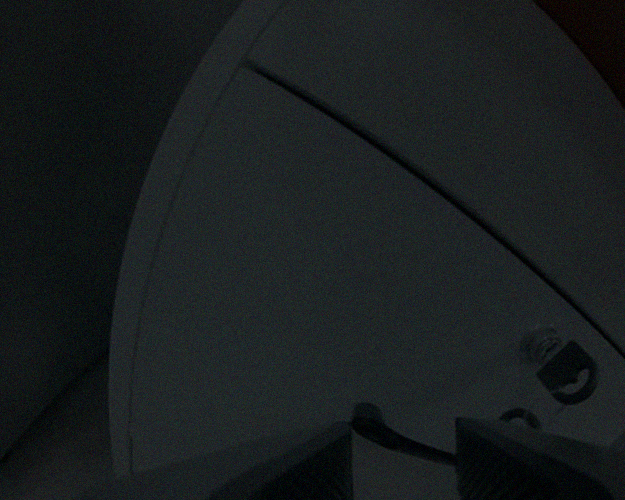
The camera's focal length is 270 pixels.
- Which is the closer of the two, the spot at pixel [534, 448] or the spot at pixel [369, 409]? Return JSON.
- {"value": "spot at pixel [534, 448]"}
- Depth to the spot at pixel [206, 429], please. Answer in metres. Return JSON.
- {"value_m": 0.118}
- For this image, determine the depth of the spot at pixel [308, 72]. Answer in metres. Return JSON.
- {"value_m": 0.080}
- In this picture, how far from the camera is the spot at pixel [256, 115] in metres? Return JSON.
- {"value_m": 0.086}
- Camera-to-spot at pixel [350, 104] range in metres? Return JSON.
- {"value_m": 0.081}
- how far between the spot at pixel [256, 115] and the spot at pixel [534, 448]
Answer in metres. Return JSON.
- {"value_m": 0.125}
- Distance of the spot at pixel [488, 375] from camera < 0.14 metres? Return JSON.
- {"value": true}
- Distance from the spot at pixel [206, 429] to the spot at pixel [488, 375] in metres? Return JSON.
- {"value_m": 0.136}
